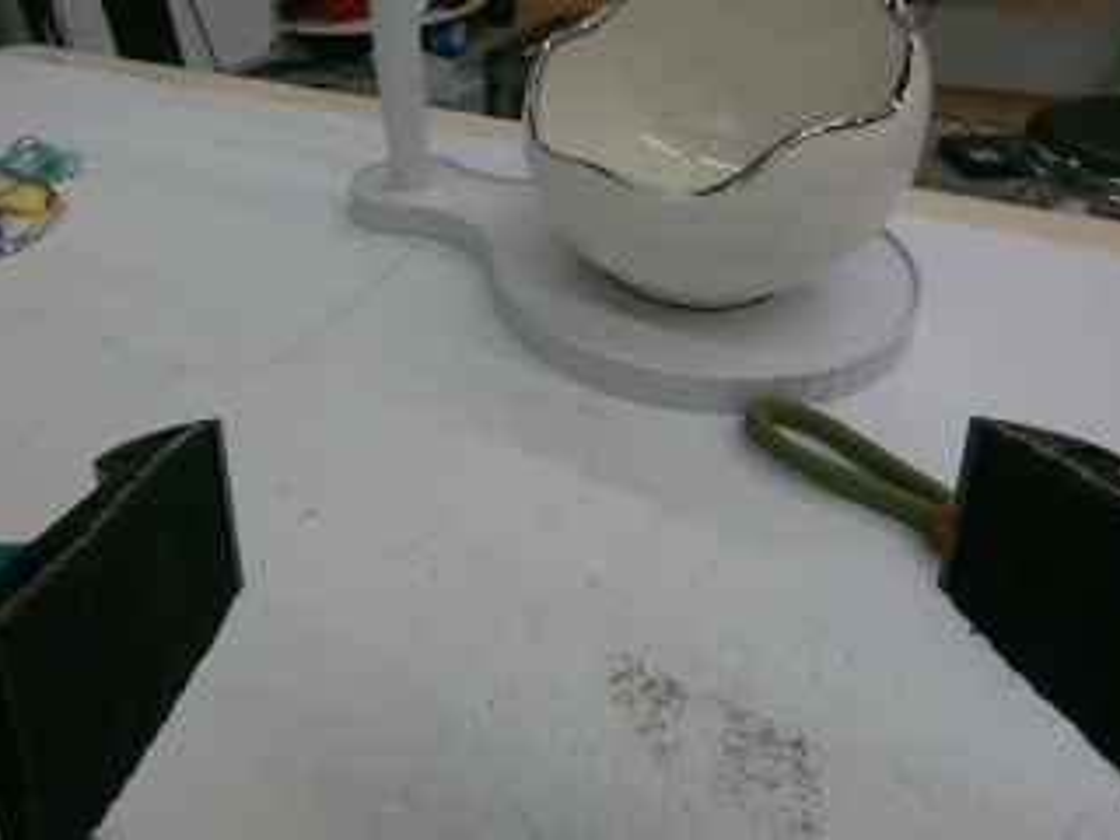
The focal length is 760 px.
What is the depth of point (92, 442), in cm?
24.8
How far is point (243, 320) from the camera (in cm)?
30.0
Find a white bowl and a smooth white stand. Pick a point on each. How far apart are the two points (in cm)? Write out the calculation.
White bowl: pixel (726, 113), depth ≈ 30.3 cm
Smooth white stand: pixel (803, 344), depth ≈ 26.0 cm
Gap across the image ≈ 9.8 cm
Depth gap = 30.3 - 26.0 = 4.3 cm
Total distance = √(gap across the image² + depth gap²) = √(9.8² + 4.3²) = 10.7 cm
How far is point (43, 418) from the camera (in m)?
0.26
